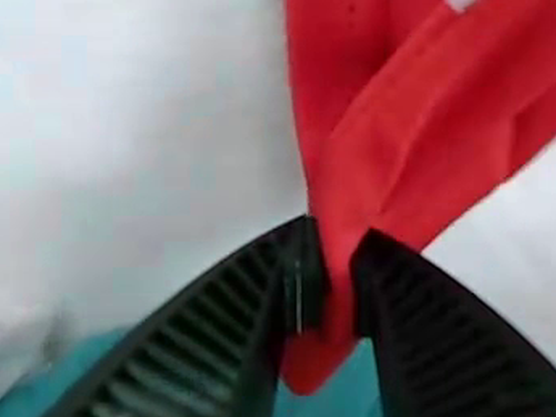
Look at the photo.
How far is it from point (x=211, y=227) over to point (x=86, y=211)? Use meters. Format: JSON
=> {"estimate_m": 0.03}
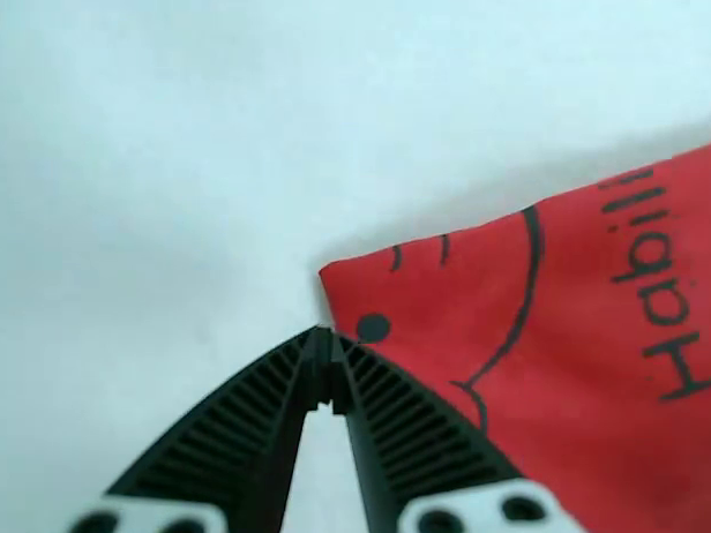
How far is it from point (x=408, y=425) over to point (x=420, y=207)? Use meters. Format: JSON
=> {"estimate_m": 0.09}
